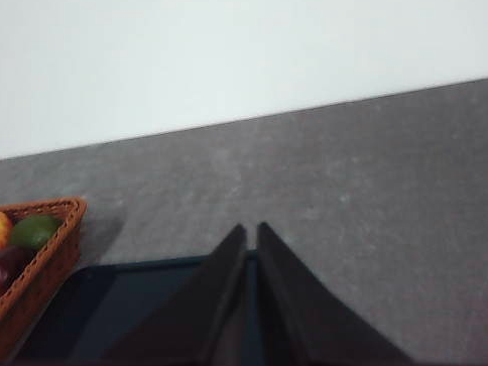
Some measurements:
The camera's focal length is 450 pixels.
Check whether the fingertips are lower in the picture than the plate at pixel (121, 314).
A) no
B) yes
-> A) no
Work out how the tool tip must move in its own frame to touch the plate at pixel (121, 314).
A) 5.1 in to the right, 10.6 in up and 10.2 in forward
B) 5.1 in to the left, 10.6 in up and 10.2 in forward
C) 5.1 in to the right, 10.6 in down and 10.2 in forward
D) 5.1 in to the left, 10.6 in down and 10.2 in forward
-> D) 5.1 in to the left, 10.6 in down and 10.2 in forward
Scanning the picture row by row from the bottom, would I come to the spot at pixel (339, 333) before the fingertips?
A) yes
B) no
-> A) yes
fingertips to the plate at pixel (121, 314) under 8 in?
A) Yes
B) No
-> B) No
